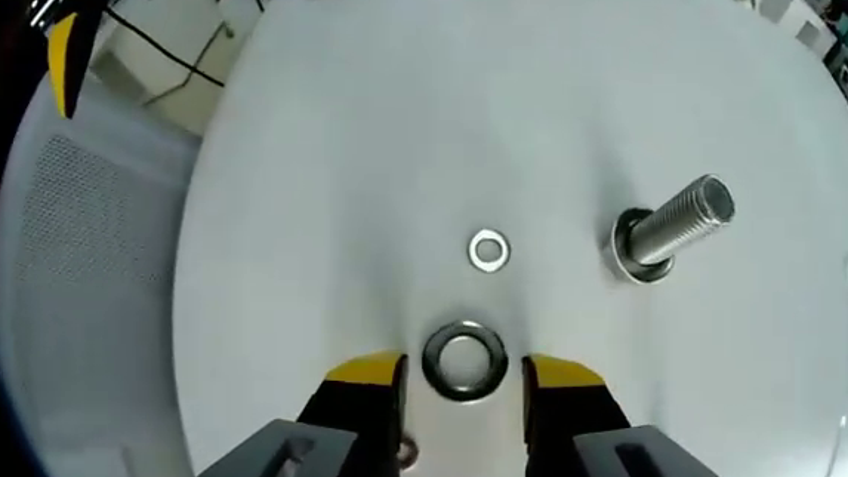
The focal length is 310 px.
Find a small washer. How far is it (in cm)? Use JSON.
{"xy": [486, 252], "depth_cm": 13.6}
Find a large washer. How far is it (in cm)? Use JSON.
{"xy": [463, 360], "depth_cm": 12.1}
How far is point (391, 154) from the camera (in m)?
0.156
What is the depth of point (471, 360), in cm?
12.0
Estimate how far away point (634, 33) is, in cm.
19.2
